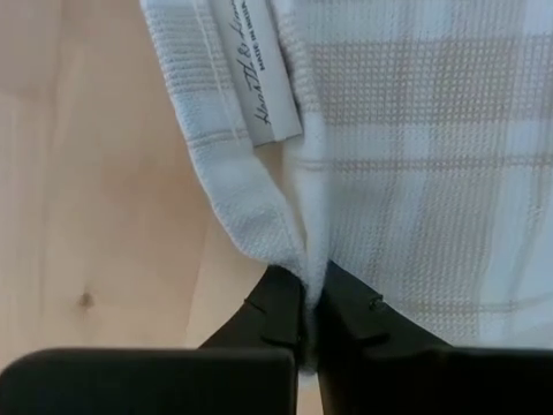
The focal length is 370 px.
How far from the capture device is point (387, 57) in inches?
3.67

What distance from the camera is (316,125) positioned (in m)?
0.10

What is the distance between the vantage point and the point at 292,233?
0.322 feet

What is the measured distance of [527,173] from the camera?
10.0 centimetres

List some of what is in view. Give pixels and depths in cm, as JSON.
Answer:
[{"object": "white label", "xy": [266, 85], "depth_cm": 9.5}]

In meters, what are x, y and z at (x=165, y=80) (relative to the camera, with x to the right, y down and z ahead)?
(-0.027, -0.031, 0.091)

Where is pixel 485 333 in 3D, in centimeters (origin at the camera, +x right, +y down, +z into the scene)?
(6.3, 3.8, 11.2)

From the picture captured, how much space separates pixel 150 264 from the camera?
11.1cm

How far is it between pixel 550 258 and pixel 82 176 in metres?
0.13

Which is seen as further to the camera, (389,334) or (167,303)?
(167,303)

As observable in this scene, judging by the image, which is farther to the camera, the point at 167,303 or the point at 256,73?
the point at 167,303

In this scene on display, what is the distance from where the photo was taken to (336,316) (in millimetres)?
74

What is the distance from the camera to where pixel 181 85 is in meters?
0.09

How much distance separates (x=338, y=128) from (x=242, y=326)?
0.06m

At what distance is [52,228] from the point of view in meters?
0.11

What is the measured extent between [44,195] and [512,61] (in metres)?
0.13

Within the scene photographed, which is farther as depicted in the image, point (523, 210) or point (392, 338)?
point (523, 210)

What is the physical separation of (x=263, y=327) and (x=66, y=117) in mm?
78
